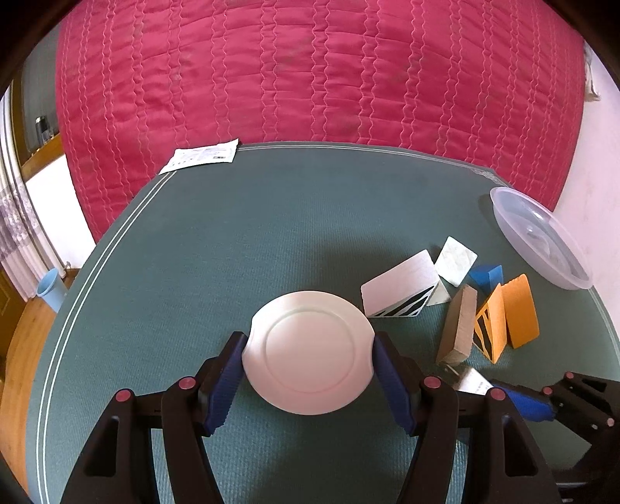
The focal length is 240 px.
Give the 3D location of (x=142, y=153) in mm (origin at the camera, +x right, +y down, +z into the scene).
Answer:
(-400, -280, 406)

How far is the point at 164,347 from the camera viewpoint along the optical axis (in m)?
0.142

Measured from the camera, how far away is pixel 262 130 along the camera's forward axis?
0.423 meters

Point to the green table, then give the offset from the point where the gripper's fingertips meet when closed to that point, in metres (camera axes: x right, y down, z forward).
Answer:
(232,233), offset (-0.080, -0.074, 0.100)

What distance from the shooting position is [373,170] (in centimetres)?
35.0

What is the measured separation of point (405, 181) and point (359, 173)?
0.241 feet

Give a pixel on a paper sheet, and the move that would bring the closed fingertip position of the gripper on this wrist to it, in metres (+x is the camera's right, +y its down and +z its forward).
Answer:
(201, 154), offset (-0.210, -0.259, 0.251)

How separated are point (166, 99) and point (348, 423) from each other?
606mm

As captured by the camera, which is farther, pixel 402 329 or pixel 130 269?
pixel 130 269

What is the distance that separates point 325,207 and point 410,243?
0.104m

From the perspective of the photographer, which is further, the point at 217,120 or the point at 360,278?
the point at 217,120

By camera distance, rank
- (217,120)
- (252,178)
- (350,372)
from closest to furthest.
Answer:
(350,372) → (252,178) → (217,120)

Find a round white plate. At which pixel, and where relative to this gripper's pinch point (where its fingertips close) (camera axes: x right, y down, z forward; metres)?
[308,351], offset (-0.001, 0.003, -0.021)

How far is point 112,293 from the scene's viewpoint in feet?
0.559

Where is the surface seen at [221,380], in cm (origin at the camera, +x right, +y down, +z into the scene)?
(-3.5, 4.2, 8.2)

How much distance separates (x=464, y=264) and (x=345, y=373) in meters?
0.140

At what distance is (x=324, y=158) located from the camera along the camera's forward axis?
37.5 cm

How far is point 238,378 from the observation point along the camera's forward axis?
0.325ft

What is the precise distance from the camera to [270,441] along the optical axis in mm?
108

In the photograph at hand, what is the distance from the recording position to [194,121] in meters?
0.387
